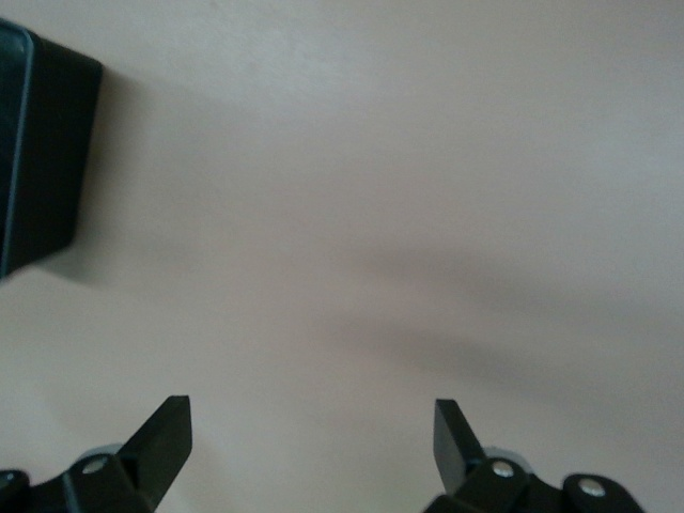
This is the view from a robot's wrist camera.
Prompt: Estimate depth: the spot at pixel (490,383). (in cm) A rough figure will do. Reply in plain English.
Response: Measured from the camera, the spot at pixel (490,383) is 48 cm away.

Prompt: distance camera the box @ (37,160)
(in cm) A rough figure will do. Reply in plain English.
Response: Along the camera's viewing axis, the box @ (37,160) is 39 cm out.

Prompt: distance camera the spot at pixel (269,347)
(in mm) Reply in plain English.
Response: From the viewpoint of this photo, the spot at pixel (269,347) is 501 mm away.

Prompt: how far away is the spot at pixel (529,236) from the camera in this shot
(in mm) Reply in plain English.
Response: The spot at pixel (529,236) has a depth from the camera of 437 mm.

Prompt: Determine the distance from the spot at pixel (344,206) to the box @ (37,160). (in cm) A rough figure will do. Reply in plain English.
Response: The 3D distance between the spot at pixel (344,206) and the box @ (37,160) comes to 30 cm.

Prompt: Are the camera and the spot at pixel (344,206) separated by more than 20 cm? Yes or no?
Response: Yes

